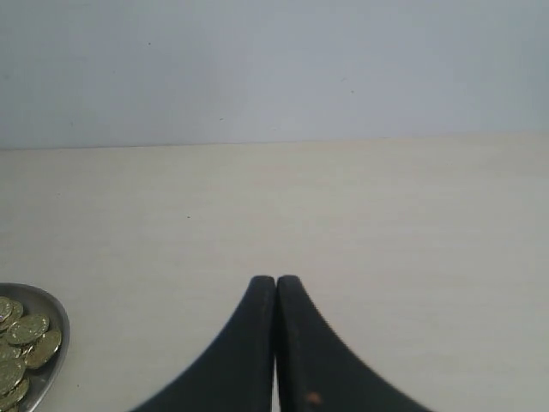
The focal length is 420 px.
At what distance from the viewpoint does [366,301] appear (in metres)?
0.375

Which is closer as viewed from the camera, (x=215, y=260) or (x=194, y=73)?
(x=215, y=260)

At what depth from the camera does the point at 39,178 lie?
23.74 inches

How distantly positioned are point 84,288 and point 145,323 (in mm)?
83

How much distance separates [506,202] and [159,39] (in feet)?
1.602

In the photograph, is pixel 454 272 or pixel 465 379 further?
pixel 454 272

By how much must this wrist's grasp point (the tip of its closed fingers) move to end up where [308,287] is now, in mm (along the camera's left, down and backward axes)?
(-31, 56, -273)

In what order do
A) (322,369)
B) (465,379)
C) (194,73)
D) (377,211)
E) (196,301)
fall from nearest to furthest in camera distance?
(322,369)
(465,379)
(196,301)
(377,211)
(194,73)

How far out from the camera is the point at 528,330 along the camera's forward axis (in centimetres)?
34.1

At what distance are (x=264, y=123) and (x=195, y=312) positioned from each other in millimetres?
351

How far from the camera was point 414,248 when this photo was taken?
17.03 inches

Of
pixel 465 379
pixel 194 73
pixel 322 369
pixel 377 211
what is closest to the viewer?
pixel 322 369

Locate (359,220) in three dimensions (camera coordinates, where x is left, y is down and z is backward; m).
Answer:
(-0.098, 0.034, -0.479)

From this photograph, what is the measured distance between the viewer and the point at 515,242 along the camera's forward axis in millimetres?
434

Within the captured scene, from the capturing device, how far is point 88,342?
0.353 m

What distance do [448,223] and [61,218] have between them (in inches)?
17.68

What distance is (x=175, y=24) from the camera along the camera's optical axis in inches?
22.49

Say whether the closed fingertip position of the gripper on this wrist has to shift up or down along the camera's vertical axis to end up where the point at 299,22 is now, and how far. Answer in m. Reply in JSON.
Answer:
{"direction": "up", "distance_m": 0.257}

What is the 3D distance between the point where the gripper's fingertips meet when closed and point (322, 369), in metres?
0.048

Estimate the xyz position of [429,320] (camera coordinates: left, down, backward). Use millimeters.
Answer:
(-130, 108, -355)

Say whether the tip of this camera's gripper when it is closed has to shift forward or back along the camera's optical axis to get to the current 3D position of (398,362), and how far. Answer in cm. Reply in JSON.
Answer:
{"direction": "forward", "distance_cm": 20.2}

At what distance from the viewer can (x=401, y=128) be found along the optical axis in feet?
2.135

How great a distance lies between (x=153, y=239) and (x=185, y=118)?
24.2 cm

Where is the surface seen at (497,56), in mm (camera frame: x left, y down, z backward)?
(-308, -185, -588)

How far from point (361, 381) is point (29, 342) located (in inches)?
13.93

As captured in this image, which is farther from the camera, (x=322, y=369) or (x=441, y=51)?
(x=441, y=51)

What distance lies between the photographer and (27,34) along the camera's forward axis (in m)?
0.583
